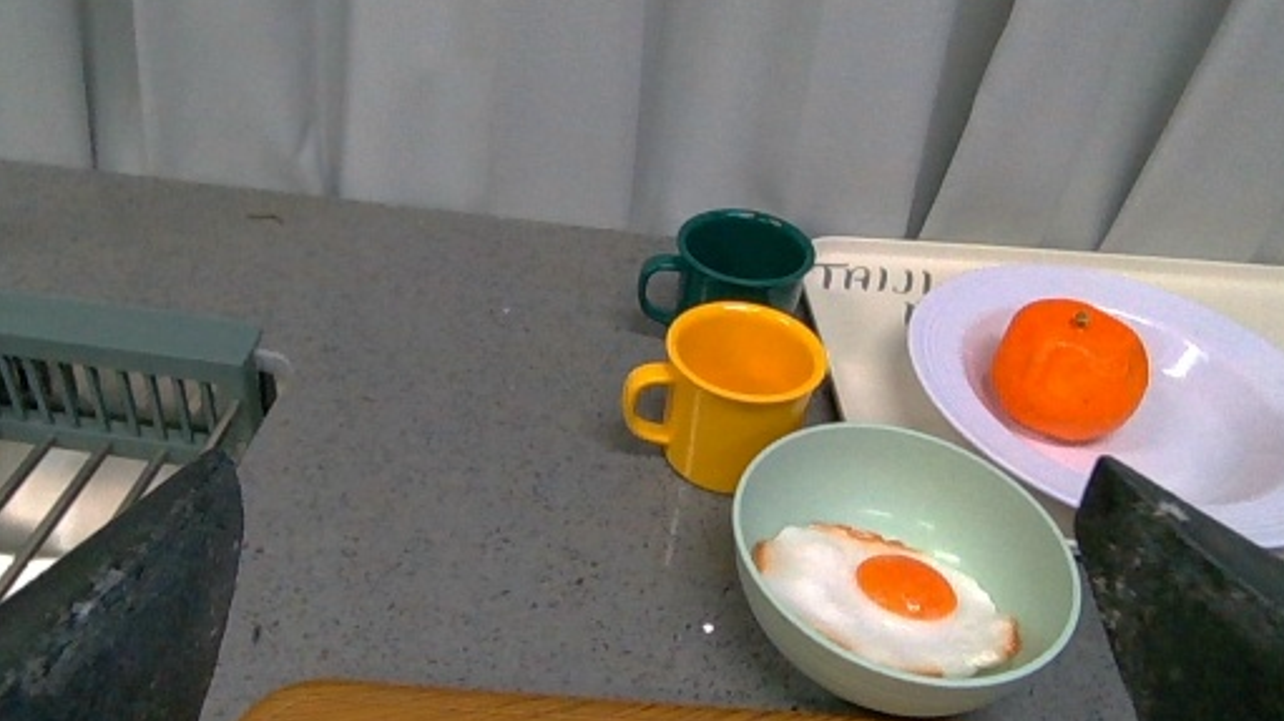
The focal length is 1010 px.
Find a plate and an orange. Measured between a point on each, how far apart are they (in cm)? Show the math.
Plate: pixel (1240, 428), depth ~ 54.8 cm
Orange: pixel (1071, 370), depth ~ 50.8 cm
Offset in the image plane ~ 12.0 cm
Depth offset = 54.8 - 50.8 = 4.0 cm
Distance = sqrt(offset in the image plane**2 + depth offset**2) = sqrt(12.0**2 + 4.0**2) = 12.6 cm
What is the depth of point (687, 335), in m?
0.495
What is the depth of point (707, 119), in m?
0.655
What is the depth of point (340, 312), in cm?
60.4
